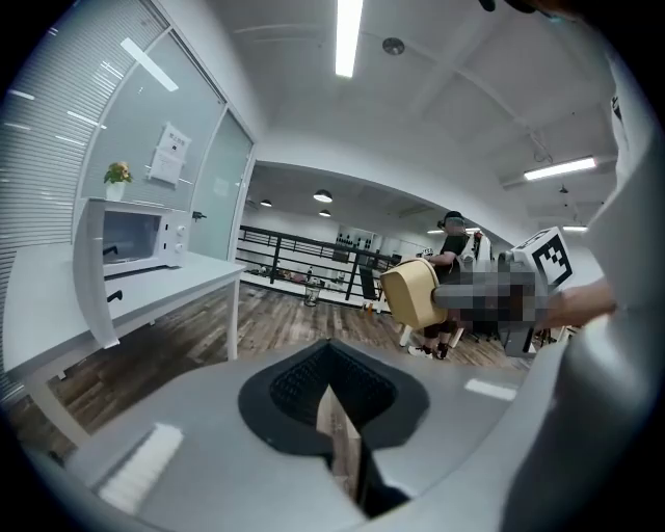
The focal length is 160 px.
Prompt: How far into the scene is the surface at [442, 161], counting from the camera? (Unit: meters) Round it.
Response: 2.38 meters

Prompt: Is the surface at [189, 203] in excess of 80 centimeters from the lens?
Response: yes

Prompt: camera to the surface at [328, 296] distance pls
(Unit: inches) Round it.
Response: 104 inches

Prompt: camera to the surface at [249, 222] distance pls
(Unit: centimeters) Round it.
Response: 440 centimeters

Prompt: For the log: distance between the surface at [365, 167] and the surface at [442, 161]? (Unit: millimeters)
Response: 1677 millimeters

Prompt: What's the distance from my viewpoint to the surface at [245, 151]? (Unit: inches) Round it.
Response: 76 inches

